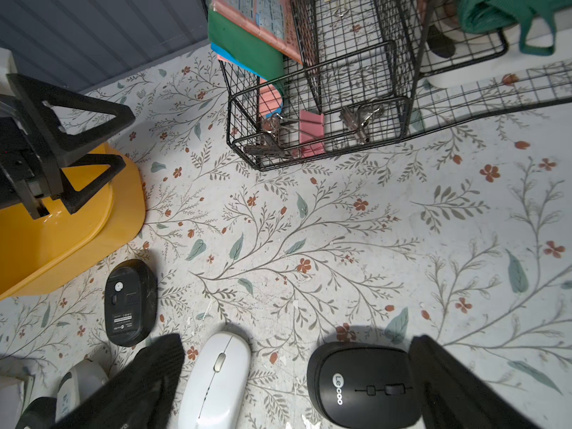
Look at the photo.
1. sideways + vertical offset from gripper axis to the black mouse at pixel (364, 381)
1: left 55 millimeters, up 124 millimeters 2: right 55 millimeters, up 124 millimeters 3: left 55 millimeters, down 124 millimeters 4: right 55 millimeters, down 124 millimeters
4
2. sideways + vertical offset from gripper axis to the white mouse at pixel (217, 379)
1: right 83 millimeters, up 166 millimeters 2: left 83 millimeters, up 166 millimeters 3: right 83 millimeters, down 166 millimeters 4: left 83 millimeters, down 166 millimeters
4
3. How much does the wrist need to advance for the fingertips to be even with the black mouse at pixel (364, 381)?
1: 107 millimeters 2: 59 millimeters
2
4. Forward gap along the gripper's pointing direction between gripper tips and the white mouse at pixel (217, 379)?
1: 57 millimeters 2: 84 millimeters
2
